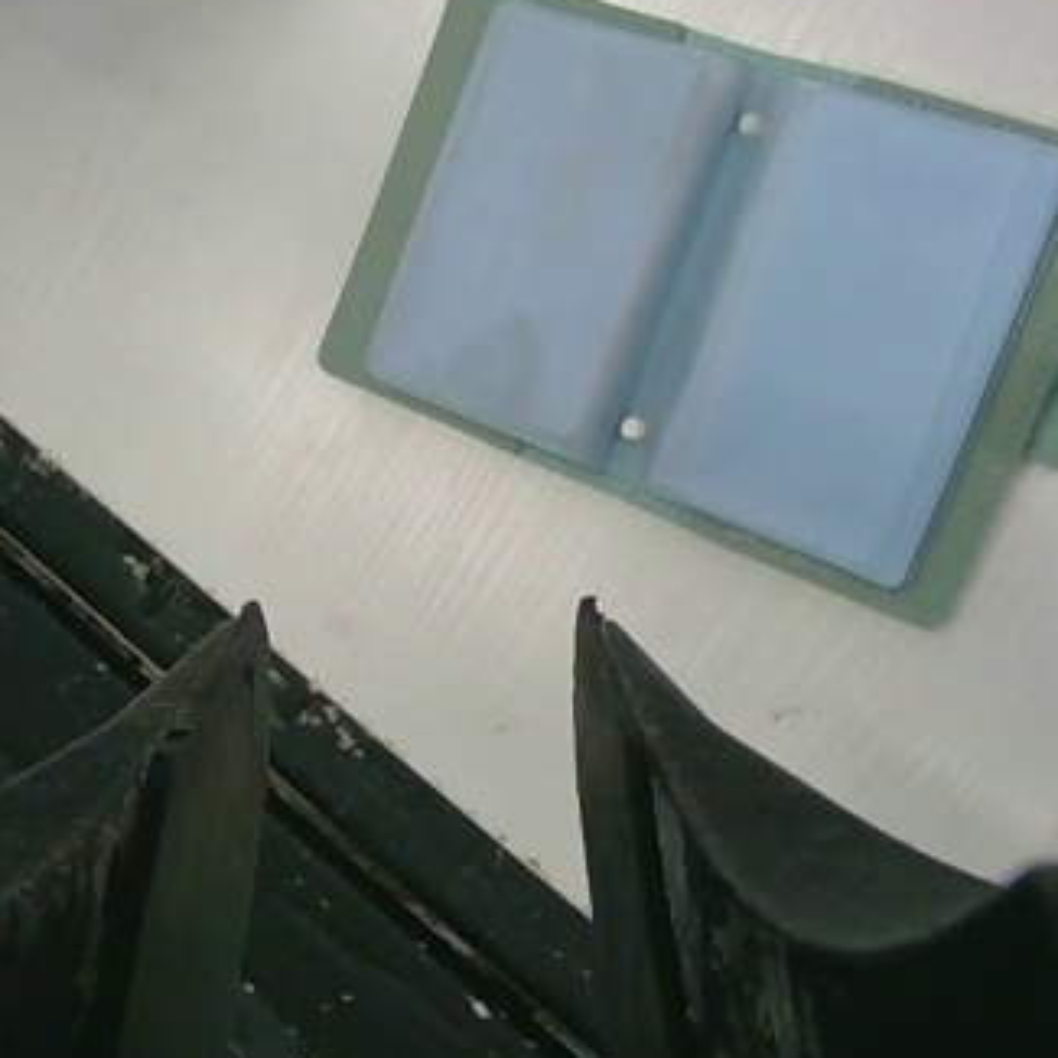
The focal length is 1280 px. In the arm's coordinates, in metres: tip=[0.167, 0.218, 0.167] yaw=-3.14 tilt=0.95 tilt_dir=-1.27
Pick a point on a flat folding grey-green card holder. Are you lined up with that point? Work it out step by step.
Flat folding grey-green card holder: at (724, 297)
Where the gripper would land if lowered straight down: (696, 579)
Gap right in the picture ~ 0.010 m
Gap up in the picture ~ 0.062 m
Picture right, in the arm's axes = (cos(yaw), sin(yaw)) = (cos(-3.14), sin(-3.14)) = (-1.000, -0.002)
Picture up, in the arm's axes = (-sin(yaw), cos(yaw)) = (0.002, -1.000)
Move = gap right * picture right + gap up * picture up = 0.010 * (-1.000, -0.002) + 0.062 * (0.002, -1.000) = (-0.010, -0.062) m
Goal = tip + move = (0.167, 0.218) + (-0.010, -0.062) = (0.157, 0.156) m
Distance to move = sqrt((-0.010)**2 + (-0.062)**2) = 0.063 m
Lined up (within 0.02 m)? 0.063 >= 0.02, so no
